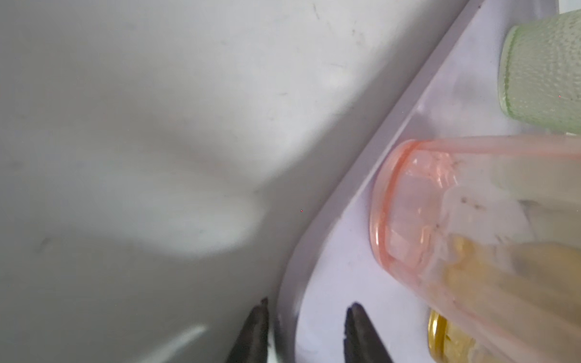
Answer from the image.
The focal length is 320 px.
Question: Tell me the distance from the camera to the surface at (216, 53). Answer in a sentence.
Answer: The depth of the surface at (216, 53) is 72 mm.

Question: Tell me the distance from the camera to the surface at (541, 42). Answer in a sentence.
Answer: The depth of the surface at (541, 42) is 155 mm.

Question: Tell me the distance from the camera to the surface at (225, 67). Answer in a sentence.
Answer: The depth of the surface at (225, 67) is 74 mm.

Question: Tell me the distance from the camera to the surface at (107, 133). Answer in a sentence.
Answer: The depth of the surface at (107, 133) is 63 mm.

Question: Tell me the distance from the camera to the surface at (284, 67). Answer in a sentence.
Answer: The depth of the surface at (284, 67) is 83 mm.

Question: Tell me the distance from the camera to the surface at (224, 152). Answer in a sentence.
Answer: The depth of the surface at (224, 152) is 80 mm.

